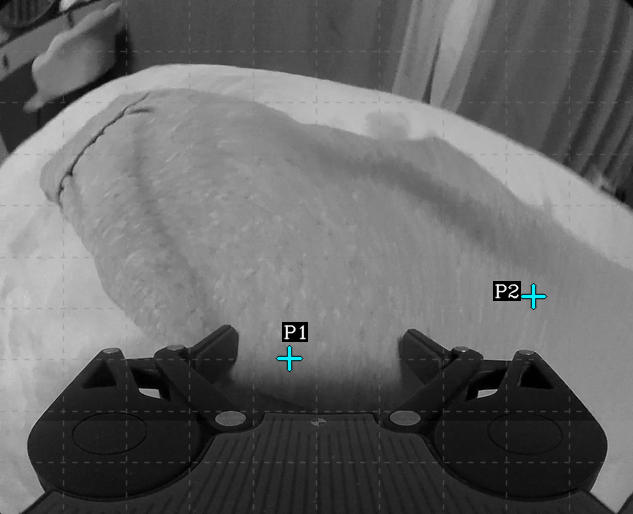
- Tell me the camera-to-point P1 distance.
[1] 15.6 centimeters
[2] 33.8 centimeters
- 1
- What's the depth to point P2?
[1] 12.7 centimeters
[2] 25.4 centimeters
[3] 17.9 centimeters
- 3
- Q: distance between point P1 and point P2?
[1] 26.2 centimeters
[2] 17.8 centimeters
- 2
